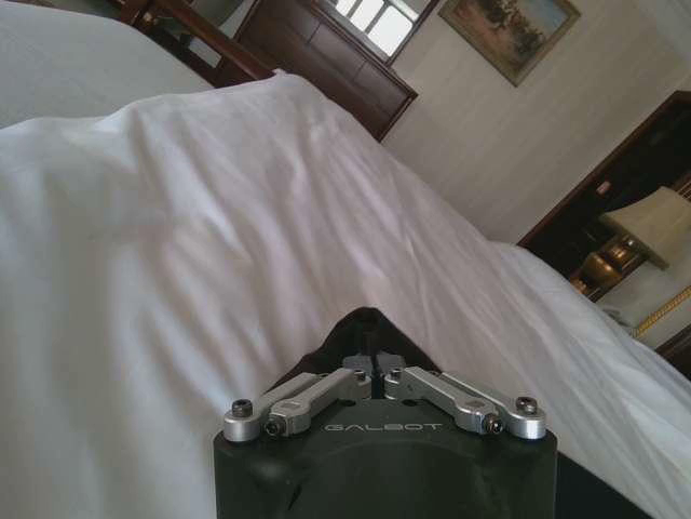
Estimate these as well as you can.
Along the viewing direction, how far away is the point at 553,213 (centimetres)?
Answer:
352.9
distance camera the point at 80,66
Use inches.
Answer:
31.7
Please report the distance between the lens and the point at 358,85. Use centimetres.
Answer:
278.9
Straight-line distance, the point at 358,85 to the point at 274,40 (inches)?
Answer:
23.6
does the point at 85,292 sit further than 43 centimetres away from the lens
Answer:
No.
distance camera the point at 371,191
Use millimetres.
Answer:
776
